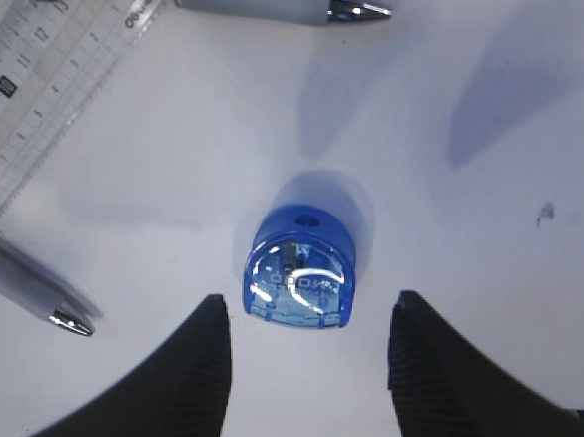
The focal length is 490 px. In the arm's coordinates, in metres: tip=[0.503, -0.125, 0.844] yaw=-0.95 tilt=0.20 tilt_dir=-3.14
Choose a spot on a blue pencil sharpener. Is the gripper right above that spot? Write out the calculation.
Blue pencil sharpener: at (299, 278)
Going straight down, the gripper lands at: (316, 230)
Error right in the image ~ -0.005 m
Error up in the image ~ -0.015 m
Image right, in the arm's axes = (cos(yaw), sin(yaw)) = (cos(-0.95), sin(-0.95)) = (0.582, -0.813)
Image up, in the arm's axes = (-sin(yaw), cos(yaw)) = (0.813, 0.582)
Move = error right * image right + error up * image up = -0.005 * (0.582, -0.813) + (-0.015) * (0.813, 0.582) = (-0.015, -0.005) m
Goal = tip + move = (0.503, -0.125) + (-0.015, -0.005) = (0.488, -0.130) m
Length of the move = sqrt((-0.015)**2 + (-0.005)**2) = 0.016 m
Lined up (within 0.02 m)? 0.016 < 0.02, so yes
